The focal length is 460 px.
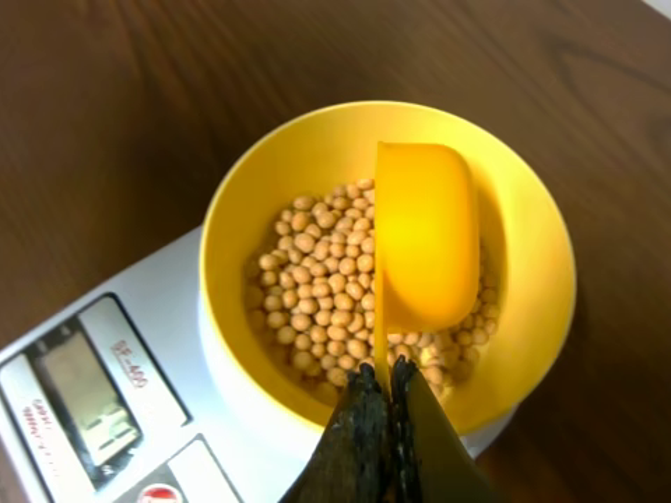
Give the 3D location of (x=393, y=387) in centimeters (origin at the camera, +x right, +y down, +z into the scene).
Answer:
(1.1, 2.6, 8.7)

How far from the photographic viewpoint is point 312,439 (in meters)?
0.17

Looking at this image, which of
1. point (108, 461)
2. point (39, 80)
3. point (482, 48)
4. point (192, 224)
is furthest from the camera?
point (482, 48)

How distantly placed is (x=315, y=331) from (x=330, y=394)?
0.02 metres

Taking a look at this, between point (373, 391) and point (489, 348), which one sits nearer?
point (373, 391)

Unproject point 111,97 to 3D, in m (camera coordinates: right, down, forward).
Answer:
(-0.131, -0.091, 0.276)

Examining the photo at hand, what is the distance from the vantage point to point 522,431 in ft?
0.65

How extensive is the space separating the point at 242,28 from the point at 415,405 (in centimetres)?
29.7

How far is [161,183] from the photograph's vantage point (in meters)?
0.25

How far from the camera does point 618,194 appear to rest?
253mm

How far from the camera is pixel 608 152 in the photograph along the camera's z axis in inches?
10.49

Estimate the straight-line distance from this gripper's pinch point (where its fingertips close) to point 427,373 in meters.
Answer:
0.07

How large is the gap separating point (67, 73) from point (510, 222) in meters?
0.27

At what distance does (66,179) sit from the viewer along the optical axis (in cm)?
25.1

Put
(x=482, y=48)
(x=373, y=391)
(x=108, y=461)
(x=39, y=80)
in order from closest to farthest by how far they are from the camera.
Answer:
(x=373, y=391)
(x=108, y=461)
(x=39, y=80)
(x=482, y=48)

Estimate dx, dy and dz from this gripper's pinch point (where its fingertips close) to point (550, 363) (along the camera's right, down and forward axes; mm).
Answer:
(53, -2, 30)

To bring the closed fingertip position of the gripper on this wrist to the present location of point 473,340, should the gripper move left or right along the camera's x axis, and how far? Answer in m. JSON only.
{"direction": "right", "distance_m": 0.044}

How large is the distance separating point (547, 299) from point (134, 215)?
20.1cm

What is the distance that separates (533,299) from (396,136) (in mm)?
78

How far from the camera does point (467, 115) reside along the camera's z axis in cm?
27.7

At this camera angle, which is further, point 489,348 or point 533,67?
point 533,67

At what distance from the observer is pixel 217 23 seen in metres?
0.31

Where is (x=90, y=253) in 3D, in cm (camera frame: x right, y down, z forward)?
(-12.0, 0.1, 23.3)

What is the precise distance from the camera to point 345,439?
73mm

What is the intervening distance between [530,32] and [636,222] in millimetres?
159

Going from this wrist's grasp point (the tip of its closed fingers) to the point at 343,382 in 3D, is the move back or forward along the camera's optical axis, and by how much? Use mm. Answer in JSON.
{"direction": "forward", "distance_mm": 61}

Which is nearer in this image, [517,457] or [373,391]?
[373,391]
